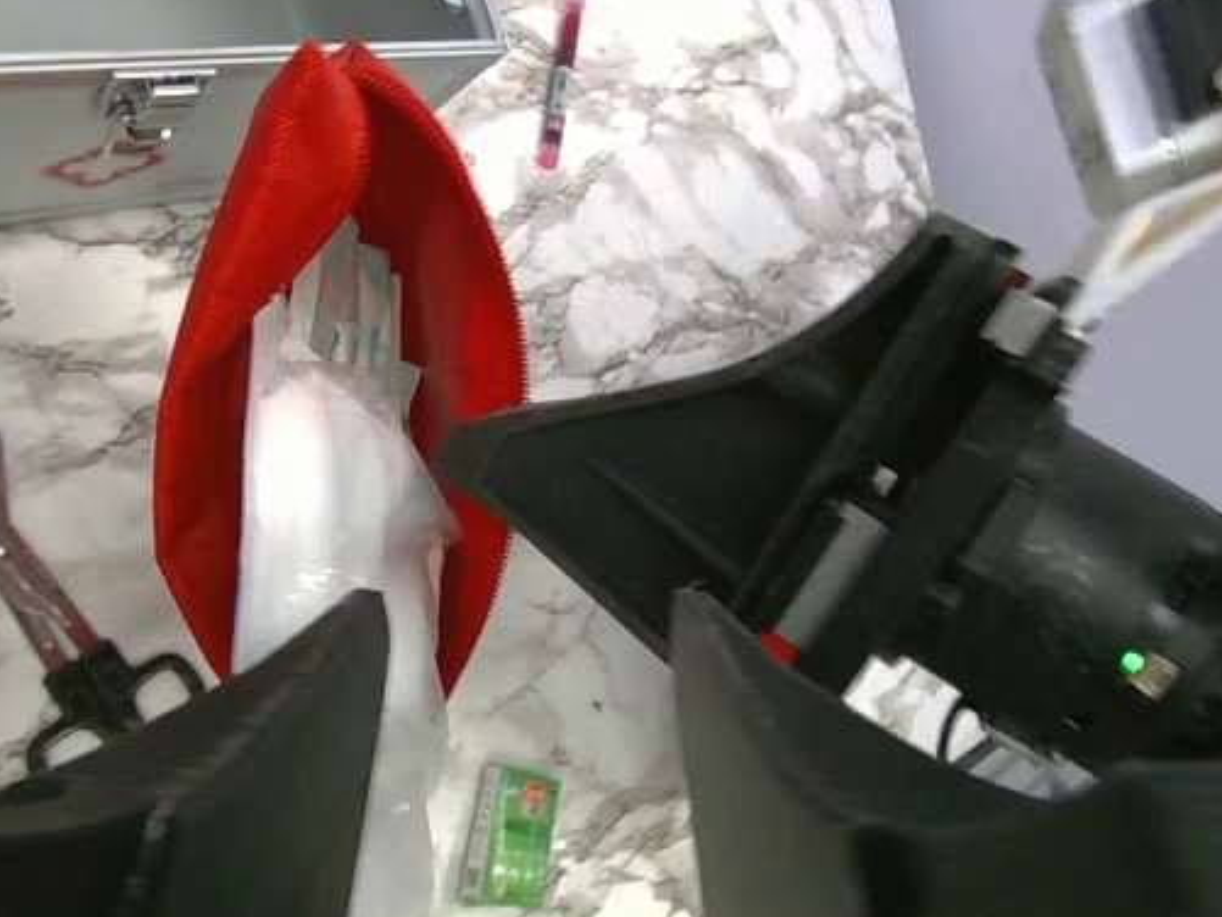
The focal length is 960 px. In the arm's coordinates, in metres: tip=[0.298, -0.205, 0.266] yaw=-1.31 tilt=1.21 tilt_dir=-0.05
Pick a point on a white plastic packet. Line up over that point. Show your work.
White plastic packet: at (347, 513)
Going straight down, the gripper lands at: (114, 665)
Offset right in the picture ≈ 0.001 m
Offset up in the picture ≈ 0.026 m
Picture right, in the arm's axes = (cos(yaw), sin(yaw)) = (cos(-1.31), sin(-1.31)) = (0.258, -0.966)
Picture up, in the arm's axes = (-sin(yaw), cos(yaw)) = (0.966, 0.258)
Move = offset right × picture right + offset up × picture up = 0.001 × (0.258, -0.966) + 0.026 × (0.966, 0.258) = (0.025, 0.006) m
New position = tip + move = (0.298, -0.205) + (0.025, 0.006) = (0.323, -0.199) m
Length of the move = √(0.025² + 0.006²) = 0.026 m
Lined up before moving (within 0.02 m)? 0.026 ≥ 0.02, so no
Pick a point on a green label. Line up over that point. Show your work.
Green label: at (508, 862)
Going straight down, the gripper lands at: (114, 665)
Offset right in the picture ≈ 0.164 m
Offset up in the picture ≈ -0.080 m
Picture right, in the arm's axes = (cos(yaw), sin(yaw)) = (cos(-1.31), sin(-1.31)) = (0.258, -0.966)
Picture up, in the arm's axes = (-sin(yaw), cos(yaw)) = (0.966, 0.258)
Move = offset right × picture right + offset up × picture up = 0.164 × (0.258, -0.966) + (-0.080) × (0.966, 0.258) = (-0.035, -0.179) m
New position = tip + move = (0.298, -0.205) + (-0.035, -0.179) = (0.263, -0.384) m
Length of the move = √((-0.035)² + (-0.179)²) = 0.182 m
Lined up before moving (within 0.02 m)? 0.182 ≥ 0.02, so no
